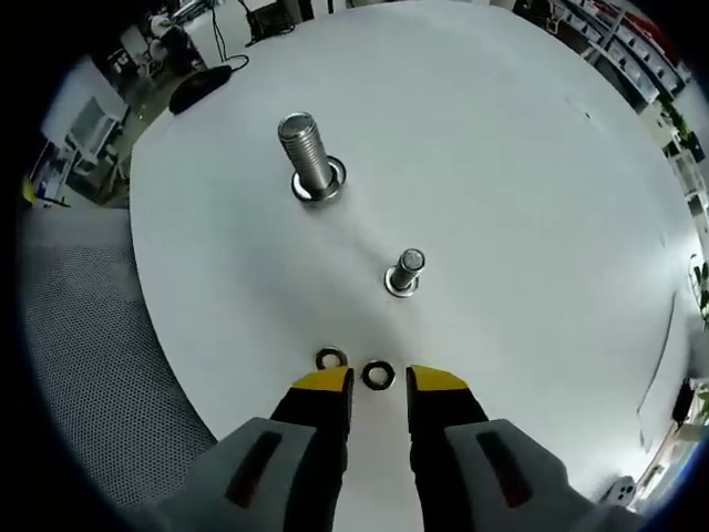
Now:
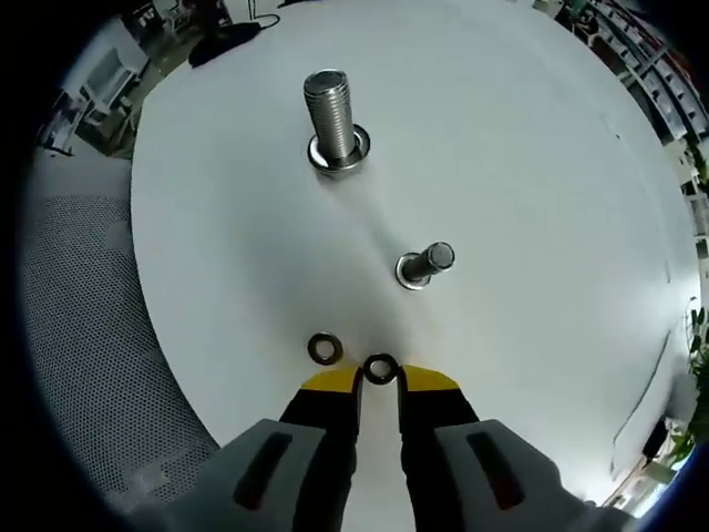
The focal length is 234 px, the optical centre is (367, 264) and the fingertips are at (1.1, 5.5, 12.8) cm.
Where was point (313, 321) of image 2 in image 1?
[314, 337]
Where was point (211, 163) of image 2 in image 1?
[203, 205]
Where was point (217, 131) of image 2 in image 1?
[204, 174]
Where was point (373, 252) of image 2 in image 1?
[363, 268]
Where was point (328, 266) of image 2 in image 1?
[324, 287]
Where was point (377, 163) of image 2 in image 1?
[356, 188]
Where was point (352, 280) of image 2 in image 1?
[348, 297]
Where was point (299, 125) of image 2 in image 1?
[280, 162]
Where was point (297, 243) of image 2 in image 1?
[294, 270]
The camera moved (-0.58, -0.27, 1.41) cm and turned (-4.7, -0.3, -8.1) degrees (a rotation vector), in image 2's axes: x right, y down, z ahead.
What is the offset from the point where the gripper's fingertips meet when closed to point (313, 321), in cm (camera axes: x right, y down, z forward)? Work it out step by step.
Same point in image 1: (314, 337)
Lens distortion: too large to triangulate
Estimated depth: about 13.2 cm
Right of the camera: about -3.2 cm
Down from the camera: about 3.3 cm
Offset = (right, down, depth) - fingertips = (-3.2, 3.3, 13.2) - (1.1, 5.5, 12.8) = (-4.3, -2.2, 0.4) cm
Would closing now pinch that exact spot? no
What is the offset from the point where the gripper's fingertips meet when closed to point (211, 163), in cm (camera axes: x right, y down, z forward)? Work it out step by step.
Same point in image 1: (203, 205)
Lens distortion: too large to triangulate
Estimated depth: about 14.6 cm
Right of the camera: about -12.8 cm
Down from the camera: about -8.3 cm
Offset = (right, down, depth) - fingertips = (-12.8, -8.3, 14.6) - (1.1, 5.5, 12.8) = (-13.9, -13.8, 1.8) cm
Would closing now pinch that exact spot? no
